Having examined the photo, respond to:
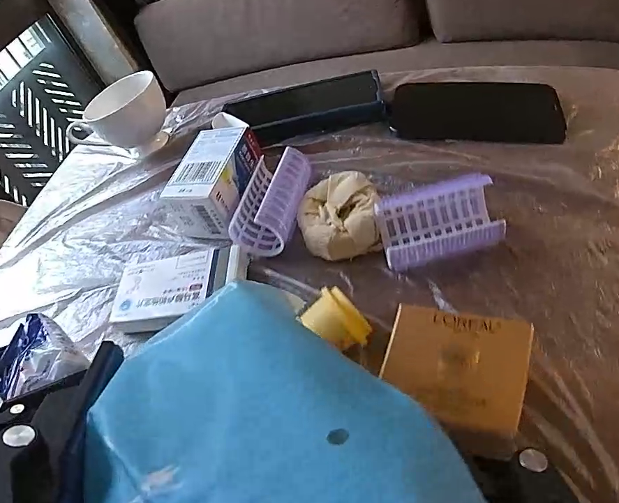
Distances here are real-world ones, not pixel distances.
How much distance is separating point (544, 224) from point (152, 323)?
0.27 m

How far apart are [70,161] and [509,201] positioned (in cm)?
50.0

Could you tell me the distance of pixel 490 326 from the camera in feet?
0.53

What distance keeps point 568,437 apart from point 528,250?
0.365 ft

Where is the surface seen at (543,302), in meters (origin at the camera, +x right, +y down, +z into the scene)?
(0.133, 0.027, 0.216)

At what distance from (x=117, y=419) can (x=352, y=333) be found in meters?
0.15

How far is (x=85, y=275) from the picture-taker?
1.097 ft

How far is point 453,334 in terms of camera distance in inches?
6.45

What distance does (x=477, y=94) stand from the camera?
325 millimetres

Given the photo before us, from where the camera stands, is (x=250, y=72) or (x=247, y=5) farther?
(x=250, y=72)

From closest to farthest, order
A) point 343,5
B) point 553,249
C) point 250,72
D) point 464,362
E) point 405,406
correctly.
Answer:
point 405,406, point 464,362, point 553,249, point 343,5, point 250,72

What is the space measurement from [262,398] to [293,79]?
1313 mm

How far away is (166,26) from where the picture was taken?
1281 mm

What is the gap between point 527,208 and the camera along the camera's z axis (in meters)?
0.26

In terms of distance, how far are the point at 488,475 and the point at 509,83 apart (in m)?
0.34

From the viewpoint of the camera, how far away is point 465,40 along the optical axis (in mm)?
1152

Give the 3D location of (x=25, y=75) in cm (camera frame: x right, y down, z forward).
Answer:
(-99.7, -65.9, 122.1)

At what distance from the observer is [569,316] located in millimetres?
206

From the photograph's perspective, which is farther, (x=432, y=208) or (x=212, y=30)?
(x=212, y=30)

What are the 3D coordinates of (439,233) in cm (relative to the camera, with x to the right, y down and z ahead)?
(7.6, -1.0, 24.4)

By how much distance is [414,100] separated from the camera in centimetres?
34.0

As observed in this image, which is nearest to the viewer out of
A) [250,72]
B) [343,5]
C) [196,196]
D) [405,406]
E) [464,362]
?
[405,406]

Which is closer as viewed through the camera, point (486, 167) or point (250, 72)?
point (486, 167)
